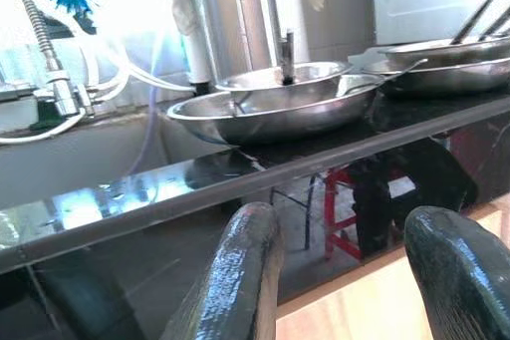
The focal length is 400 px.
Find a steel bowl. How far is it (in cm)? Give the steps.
Position in the image: (311, 120)
Edges: (184, 126), (373, 99)
Apparent size = √((373 - 184)² + (126 - 99)²) = 191 px
Actual size ≈ 15.6 cm
Distance from the camera = focal length × actual size / apparent size = 400 × 15.6 / 191 = 32.7 cm
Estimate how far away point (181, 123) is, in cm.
33.2
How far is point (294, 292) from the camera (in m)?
0.312
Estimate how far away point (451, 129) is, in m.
0.341
